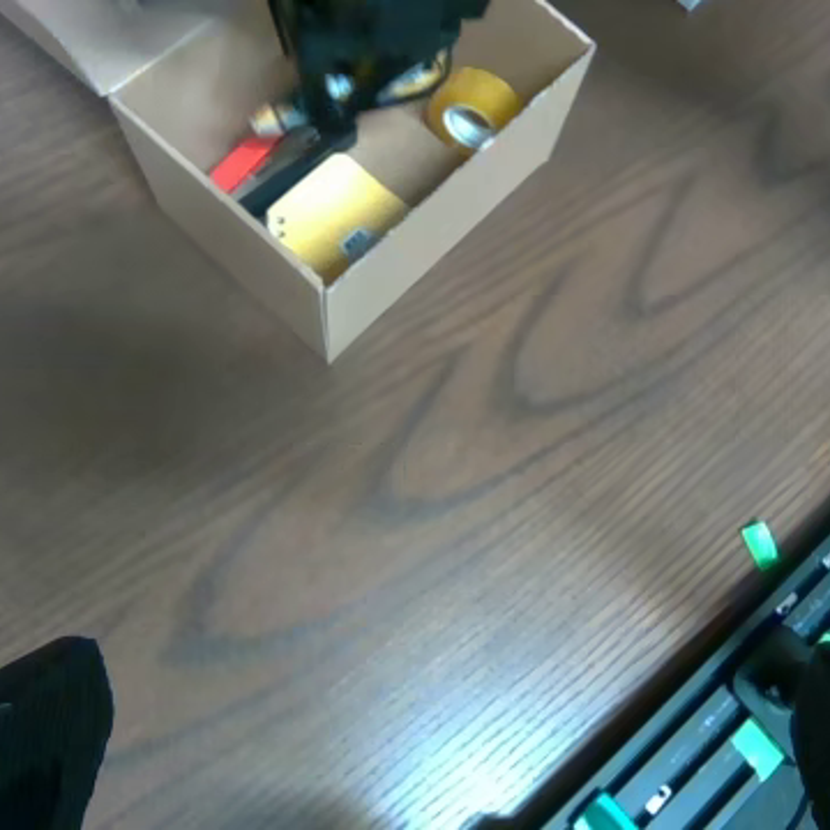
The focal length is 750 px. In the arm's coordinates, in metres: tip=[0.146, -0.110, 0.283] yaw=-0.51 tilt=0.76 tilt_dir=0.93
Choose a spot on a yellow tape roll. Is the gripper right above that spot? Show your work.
Yellow tape roll: pixel (473, 107)
Spot straight below the gripper: (370, 650)
Error right in the image ≈ 0.044 m
Error up in the image ≈ 0.287 m
Image right, in the arm's axes = (cos(yaw), sin(yaw)) = (cos(-0.51), sin(-0.51)) = (0.873, -0.488)
Image up, in the arm's axes = (-sin(yaw), cos(yaw)) = (0.488, 0.873)
Move = error right × image right + error up × image up = 0.044 × (0.873, -0.488) + 0.287 × (0.488, 0.873) = (0.178, 0.229) m
Goal = tip + move = (0.146, -0.110) + (0.178, 0.229) = (0.324, 0.119) m
Distance to move = √(0.178² + 0.229²) = 0.290 m
Lined up (within 0.02 m)? 0.290 ≥ 0.02, so no
